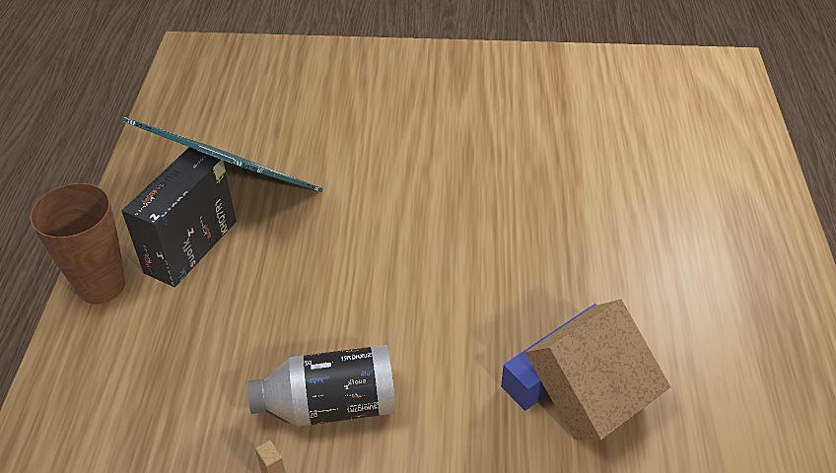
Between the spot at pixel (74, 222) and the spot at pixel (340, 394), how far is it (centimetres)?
About 34.3 cm.

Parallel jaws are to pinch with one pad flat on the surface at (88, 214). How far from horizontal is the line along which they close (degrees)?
About 6 degrees.

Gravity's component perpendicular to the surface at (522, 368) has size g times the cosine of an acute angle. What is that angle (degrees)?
About 0 degrees.

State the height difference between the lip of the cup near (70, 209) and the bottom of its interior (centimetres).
About 10.8 cm.

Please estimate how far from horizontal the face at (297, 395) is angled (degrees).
About 42 degrees.

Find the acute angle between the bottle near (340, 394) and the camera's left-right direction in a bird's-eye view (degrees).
About 9 degrees.

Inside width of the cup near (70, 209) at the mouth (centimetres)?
About 7.2 cm.

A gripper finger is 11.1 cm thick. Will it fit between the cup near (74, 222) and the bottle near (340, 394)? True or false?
True.

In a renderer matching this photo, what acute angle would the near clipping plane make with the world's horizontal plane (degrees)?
About 43 degrees.

